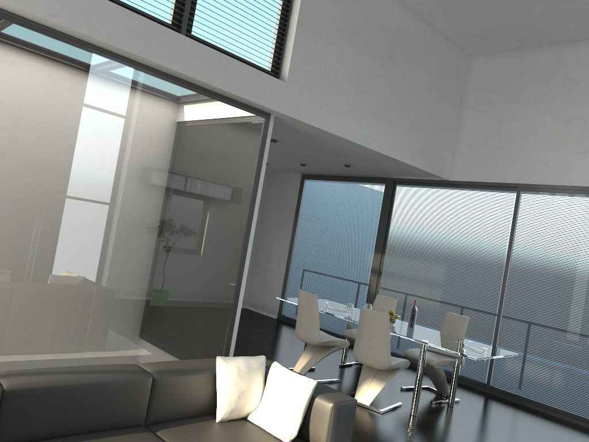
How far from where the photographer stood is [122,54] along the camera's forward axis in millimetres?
3932

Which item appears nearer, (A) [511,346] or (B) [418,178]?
(A) [511,346]

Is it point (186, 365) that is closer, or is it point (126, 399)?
point (126, 399)

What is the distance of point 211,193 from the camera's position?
467 cm

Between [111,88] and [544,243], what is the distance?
5.20 metres

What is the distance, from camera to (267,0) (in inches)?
194

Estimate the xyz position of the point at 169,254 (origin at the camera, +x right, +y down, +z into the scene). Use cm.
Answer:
(-109, 29, 443)

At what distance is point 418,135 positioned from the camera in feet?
21.7

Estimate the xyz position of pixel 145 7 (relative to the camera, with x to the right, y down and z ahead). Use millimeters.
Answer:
(-1188, -1707, 4074)

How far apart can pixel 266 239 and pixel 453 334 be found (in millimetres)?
4671

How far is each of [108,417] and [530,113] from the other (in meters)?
6.12

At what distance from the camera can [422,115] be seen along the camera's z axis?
6645 mm

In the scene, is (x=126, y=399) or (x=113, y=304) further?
(x=113, y=304)

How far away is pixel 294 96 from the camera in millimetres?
5051

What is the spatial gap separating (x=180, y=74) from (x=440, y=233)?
4509mm

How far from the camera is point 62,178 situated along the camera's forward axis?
3.75 metres

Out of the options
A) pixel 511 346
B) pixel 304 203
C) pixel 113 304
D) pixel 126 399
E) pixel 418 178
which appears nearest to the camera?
pixel 126 399

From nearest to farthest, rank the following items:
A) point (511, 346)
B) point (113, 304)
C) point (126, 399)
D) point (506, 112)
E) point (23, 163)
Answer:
point (126, 399) < point (23, 163) < point (113, 304) < point (511, 346) < point (506, 112)

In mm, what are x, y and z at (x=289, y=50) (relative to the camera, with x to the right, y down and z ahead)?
(-48, -1667, 5002)

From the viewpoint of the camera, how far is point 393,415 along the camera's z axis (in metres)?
4.94

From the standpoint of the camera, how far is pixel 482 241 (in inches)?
269

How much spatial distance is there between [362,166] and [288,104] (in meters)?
2.60

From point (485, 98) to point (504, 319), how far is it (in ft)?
9.82
